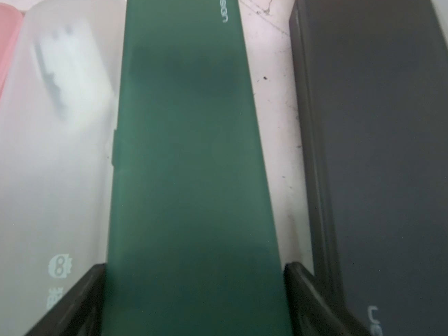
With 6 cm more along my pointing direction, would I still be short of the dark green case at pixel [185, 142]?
no

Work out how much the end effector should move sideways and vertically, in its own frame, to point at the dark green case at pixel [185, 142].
left: 0.5 cm / up: 4.1 cm

